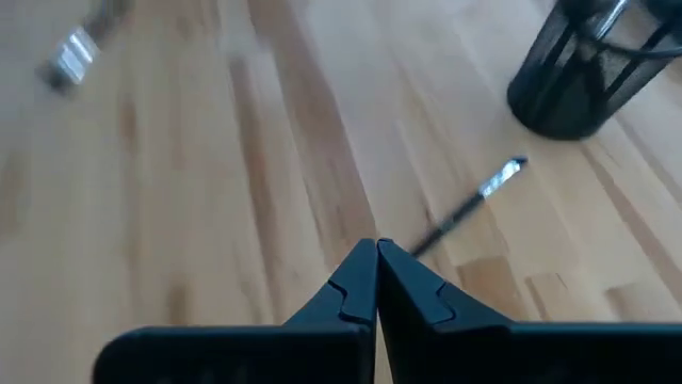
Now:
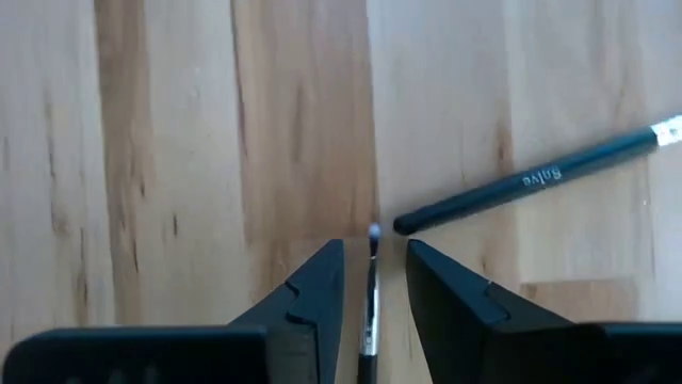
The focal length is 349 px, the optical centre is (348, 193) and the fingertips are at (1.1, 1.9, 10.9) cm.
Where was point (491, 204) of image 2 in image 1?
[430, 240]
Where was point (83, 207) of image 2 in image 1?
[253, 273]
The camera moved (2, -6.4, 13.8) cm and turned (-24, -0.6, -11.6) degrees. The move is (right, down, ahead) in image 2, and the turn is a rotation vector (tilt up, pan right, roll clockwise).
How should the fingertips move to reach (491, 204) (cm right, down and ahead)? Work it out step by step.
Match in image 1: (430, 240)
Lens distortion: small
Corrected for the turn = (430, 240) rotated by (24, 0.6, 11.6) degrees = (440, 109)
Parallax in y = 109 - 204 = -95 px
Pixels from centre = 109 - 193 = -84 px
Depth = (focal length * move down - pixels from centre * move ahead) / parallax = (349 * (-6.4) - (-84) * 13.8) / (-95) = (-2233.6 - (-1159.2)) / (-95) = -1074.4 / (-95) = 11.3 cm
Right of the camera = (x - centre x) * depth / focal length = (491 - 348) * 11.3 / 349 = 4.6 cm
Down from the camera = (y - centre y) * depth / focal length = (204 - 193) * 11.3 / 349 = 0.4 cm
Offset = (right, down, depth) - fingertips = (4.6, 0.4, 11.3) - (1.1, 1.9, 10.9) = (3.5, -1.5, 0.4) cm
Between the fingers? maybe
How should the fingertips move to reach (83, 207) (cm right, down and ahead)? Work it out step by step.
Match in image 1: (253, 273)
Lens distortion: small
Corrected for the turn = (253, 273) rotated by (24, 0.6, 11.6) degrees = (257, 105)
Parallax in x = 257 - 83 = 174 px
Pixels from centre = 257 - 348 = -91 px
Depth = (focal length * move right - pixels from centre * move ahead) / parallax = (349 * 2 - (-91) * 13.8) / 174 = (698 - (-1255.8)) / 174 = 1953.8 / 174 = 11.2 cm
Right of the camera = (x - centre x) * depth / focal length = (83 - 348) * 11.2 / 349 = -8.5 cm
Down from the camera = (y - centre y) * depth / focal length = (207 - 193) * 11.2 / 349 = 0.4 cm
Offset = (right, down, depth) - fingertips = (-8.5, 0.4, 11.2) - (1.1, 1.9, 10.9) = (-9.6, -1.5, 0.3) cm
Between the fingers? no
